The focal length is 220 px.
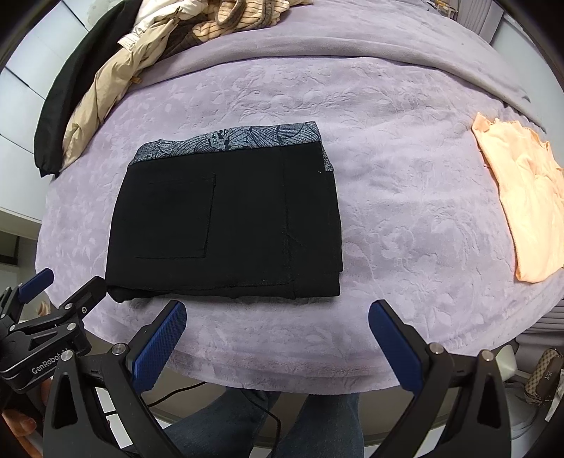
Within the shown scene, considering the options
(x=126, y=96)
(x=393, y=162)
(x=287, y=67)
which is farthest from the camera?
(x=126, y=96)

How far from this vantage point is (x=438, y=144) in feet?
0.796

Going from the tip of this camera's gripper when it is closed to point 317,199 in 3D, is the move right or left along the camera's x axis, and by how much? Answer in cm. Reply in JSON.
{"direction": "right", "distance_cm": 3.8}

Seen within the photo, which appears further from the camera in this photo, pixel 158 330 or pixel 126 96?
pixel 126 96

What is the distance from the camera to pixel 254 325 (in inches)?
8.93

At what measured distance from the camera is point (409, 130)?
0.255m

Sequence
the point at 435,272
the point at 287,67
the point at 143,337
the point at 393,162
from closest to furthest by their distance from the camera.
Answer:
the point at 143,337, the point at 435,272, the point at 393,162, the point at 287,67

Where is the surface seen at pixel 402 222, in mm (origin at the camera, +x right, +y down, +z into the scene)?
(150, -22, 227)

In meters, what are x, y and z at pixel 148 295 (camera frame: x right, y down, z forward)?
(-0.166, 0.071, 0.239)

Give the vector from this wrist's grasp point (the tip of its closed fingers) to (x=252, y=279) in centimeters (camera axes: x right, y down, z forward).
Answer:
(-2.2, -0.2, 5.9)

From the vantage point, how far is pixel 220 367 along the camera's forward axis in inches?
8.69

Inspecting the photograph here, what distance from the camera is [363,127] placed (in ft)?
0.879

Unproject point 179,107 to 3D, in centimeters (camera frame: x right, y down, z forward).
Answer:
(-17.9, -24.6, 31.5)

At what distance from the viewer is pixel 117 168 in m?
0.316

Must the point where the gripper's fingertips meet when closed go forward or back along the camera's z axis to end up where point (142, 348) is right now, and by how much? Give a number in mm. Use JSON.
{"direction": "back", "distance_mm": 61}

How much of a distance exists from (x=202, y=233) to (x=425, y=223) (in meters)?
0.259

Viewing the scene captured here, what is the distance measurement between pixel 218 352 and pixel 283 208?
0.177 metres

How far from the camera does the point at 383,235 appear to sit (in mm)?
229

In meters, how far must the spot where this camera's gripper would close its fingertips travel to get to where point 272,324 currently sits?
0.111

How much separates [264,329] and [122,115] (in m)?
0.526

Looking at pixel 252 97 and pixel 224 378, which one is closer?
pixel 224 378

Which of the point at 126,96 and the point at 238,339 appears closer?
the point at 238,339

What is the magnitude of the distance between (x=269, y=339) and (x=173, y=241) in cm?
14.6

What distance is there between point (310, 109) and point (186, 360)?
0.393m

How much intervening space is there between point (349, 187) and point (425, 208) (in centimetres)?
10.5

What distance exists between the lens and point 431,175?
23.5cm

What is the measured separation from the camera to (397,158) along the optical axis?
0.248m
